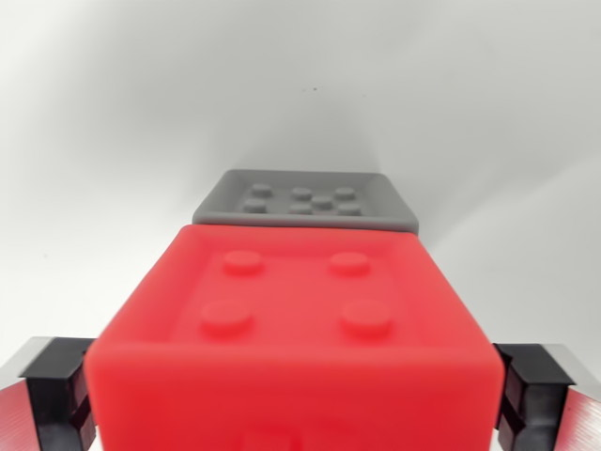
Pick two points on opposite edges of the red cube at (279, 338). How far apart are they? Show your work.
Real size ≈ 5.5 cm
Edge pixels: (99, 338), (485, 338)
Apparent size = 485 - 99 = 386 px
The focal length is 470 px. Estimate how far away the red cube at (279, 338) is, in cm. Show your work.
Depth = focal length × real size / apparent size = 470 × 5.5 / 386 = 6.7 cm
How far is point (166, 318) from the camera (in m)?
0.07
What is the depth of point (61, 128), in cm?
15.3
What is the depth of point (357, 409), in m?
0.07
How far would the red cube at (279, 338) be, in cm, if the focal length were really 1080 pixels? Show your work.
Depth = focal length × real size / apparent size = 1080 × 5.5 / 386 = 15.4 cm
